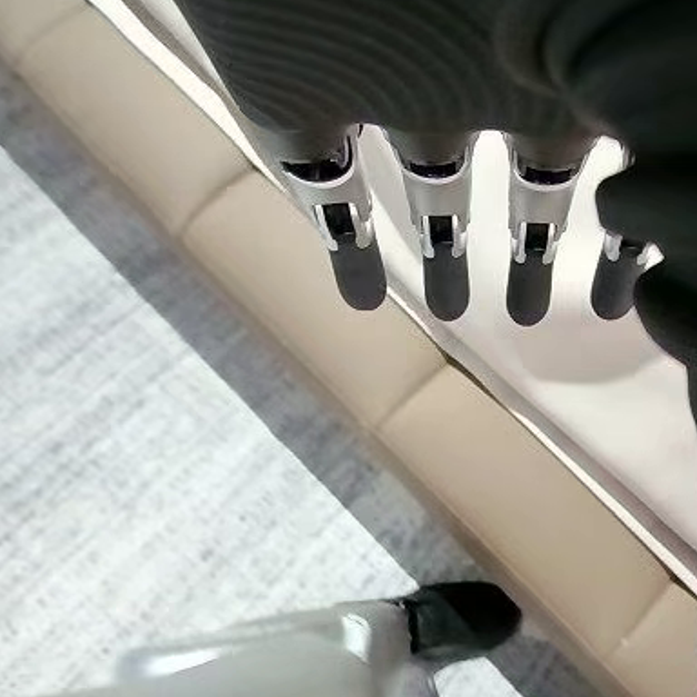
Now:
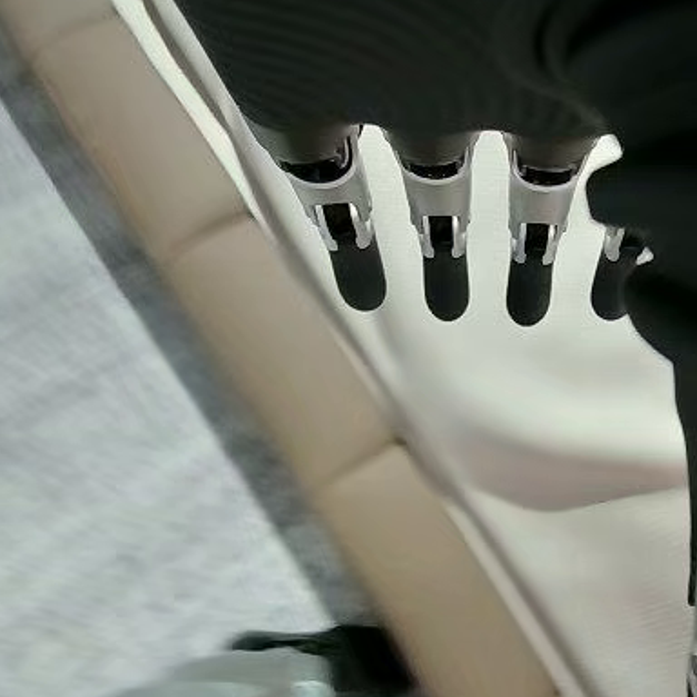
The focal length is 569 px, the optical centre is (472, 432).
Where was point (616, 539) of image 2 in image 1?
out of view
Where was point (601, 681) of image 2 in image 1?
out of view
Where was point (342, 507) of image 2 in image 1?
[412, 440]
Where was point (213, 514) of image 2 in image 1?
[282, 497]
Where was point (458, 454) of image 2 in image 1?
[521, 350]
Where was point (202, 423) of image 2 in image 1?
[253, 413]
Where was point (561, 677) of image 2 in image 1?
[675, 564]
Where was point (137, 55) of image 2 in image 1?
[119, 42]
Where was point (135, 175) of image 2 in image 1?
[141, 159]
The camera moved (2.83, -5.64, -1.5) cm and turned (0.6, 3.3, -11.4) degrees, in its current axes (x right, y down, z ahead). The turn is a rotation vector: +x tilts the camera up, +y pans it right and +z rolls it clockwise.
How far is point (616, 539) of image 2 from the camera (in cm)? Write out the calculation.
Match in image 1: out of view, so can't triangulate
Depth ≈ 32.0 cm
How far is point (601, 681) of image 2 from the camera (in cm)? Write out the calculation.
Match in image 1: out of view, so can't triangulate
Depth ≈ 36.4 cm
